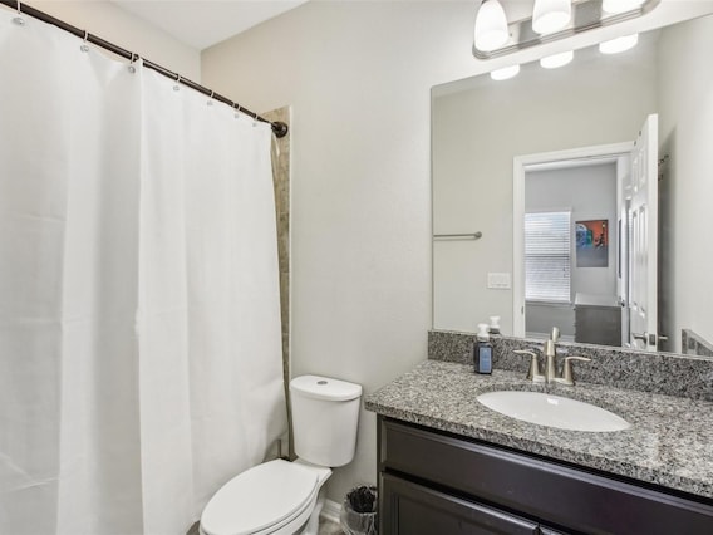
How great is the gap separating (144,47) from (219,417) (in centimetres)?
193

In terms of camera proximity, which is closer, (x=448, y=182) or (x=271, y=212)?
(x=448, y=182)

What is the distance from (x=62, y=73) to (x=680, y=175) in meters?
1.95

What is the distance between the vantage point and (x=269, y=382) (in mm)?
1768

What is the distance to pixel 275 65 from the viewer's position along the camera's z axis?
1.92m

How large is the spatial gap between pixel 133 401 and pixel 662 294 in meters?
1.81

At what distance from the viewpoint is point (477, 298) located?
1.43m

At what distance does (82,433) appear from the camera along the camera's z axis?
1.18 metres

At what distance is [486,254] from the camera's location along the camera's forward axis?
1434 mm

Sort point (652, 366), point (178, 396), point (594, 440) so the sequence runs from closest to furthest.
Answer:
1. point (594, 440)
2. point (652, 366)
3. point (178, 396)

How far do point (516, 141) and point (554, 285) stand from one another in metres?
0.57

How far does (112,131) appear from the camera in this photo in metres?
1.26

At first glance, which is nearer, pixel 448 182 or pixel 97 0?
pixel 448 182

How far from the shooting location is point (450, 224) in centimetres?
147

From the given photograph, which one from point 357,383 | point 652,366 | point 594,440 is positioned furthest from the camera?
point 357,383

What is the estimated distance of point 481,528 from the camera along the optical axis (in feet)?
2.92

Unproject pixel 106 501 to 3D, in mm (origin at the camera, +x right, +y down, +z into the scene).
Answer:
(-843, 791, 1237)

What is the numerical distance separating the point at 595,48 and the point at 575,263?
73cm

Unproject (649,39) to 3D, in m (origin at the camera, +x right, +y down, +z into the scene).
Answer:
(0.94, -0.73, 1.09)

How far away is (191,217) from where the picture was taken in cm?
146

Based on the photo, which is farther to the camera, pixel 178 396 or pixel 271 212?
pixel 271 212

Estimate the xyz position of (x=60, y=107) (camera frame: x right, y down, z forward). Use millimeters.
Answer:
(-893, -485, 1116)

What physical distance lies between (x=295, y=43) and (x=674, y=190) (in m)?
1.78
